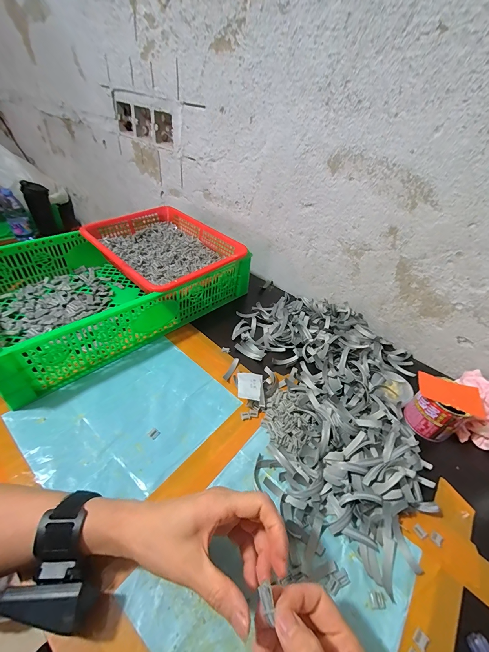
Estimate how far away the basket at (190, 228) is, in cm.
60.0
